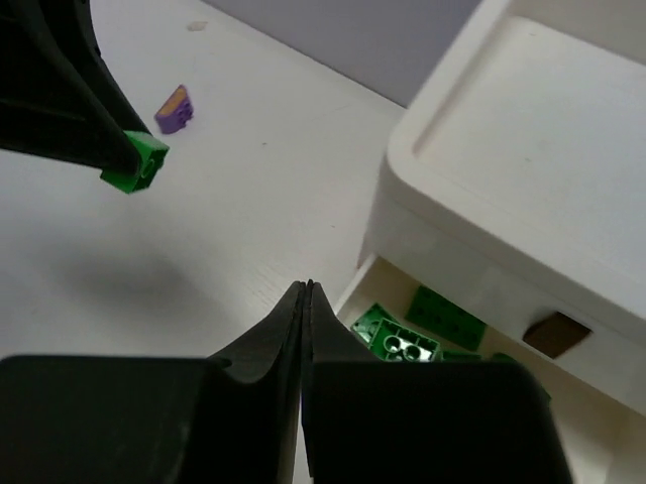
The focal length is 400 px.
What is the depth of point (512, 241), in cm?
19.4
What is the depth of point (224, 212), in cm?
48.1
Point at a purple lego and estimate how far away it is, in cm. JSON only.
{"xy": [176, 111], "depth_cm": 51.1}
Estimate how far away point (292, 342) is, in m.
0.09
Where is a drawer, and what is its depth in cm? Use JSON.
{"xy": [602, 433], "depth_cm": 30.5}
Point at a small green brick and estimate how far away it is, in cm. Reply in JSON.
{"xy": [434, 313], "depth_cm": 33.2}
